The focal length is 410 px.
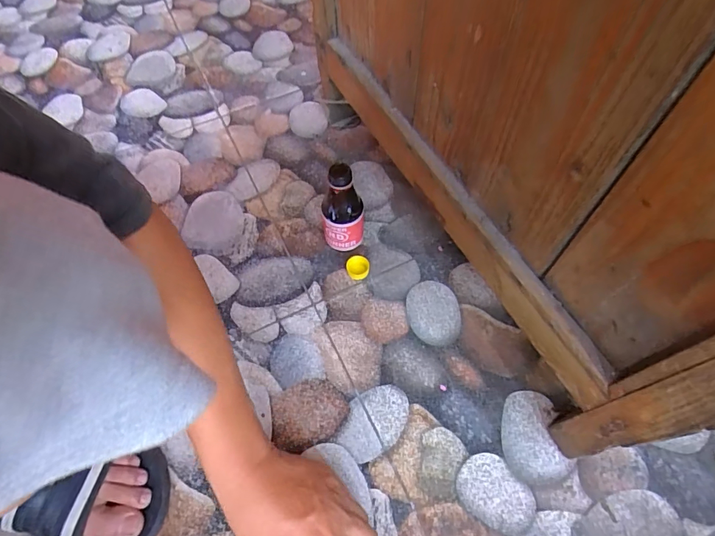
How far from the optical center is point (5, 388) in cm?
13.3

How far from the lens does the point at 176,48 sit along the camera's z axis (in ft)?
2.938

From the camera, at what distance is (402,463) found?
0.441 m

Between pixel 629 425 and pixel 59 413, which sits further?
pixel 629 425

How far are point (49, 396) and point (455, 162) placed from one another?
37.6 cm

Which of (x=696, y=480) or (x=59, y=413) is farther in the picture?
(x=696, y=480)

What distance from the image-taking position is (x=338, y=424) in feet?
1.521

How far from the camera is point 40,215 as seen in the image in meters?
0.158

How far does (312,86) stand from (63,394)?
0.743m

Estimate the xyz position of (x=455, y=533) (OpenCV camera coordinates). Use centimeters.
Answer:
(9.6, 26.2, 40.9)

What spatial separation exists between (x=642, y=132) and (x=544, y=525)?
0.379m

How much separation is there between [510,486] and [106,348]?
1.378ft

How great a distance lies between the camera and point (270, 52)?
0.865 m

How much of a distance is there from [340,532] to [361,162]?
50.8cm

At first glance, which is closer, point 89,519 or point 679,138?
point 679,138

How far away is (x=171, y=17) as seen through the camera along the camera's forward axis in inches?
39.22

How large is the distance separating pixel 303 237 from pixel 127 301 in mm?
423

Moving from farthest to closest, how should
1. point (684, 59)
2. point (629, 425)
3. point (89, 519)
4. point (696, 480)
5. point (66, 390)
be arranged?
1. point (696, 480)
2. point (89, 519)
3. point (629, 425)
4. point (684, 59)
5. point (66, 390)

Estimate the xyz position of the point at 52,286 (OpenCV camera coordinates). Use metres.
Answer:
(-0.107, 0.007, 0.145)

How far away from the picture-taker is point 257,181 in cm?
65.8

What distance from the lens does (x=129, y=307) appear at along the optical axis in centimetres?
17.6

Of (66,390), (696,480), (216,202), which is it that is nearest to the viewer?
(66,390)

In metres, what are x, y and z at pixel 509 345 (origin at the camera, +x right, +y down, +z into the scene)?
(0.185, 0.095, 0.505)
